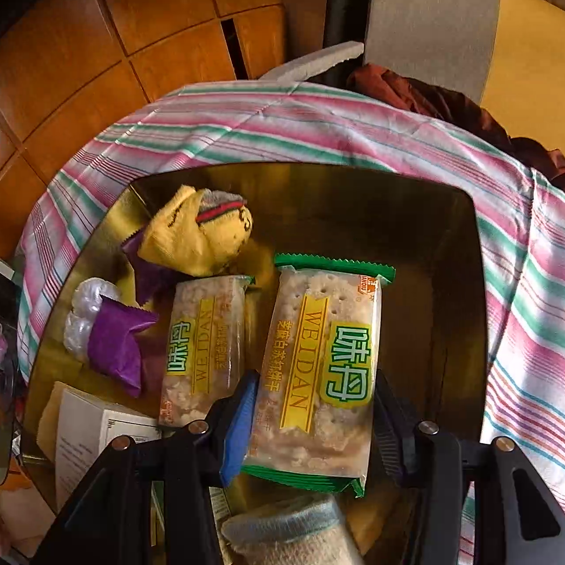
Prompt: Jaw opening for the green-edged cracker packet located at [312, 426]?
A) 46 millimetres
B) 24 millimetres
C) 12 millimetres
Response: A)

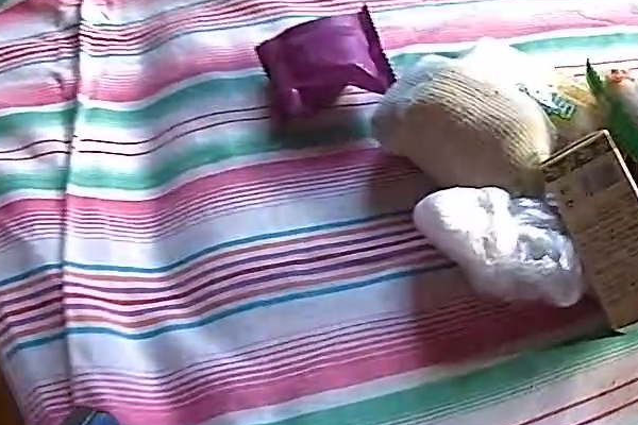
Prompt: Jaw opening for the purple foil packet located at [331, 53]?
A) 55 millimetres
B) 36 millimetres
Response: A)

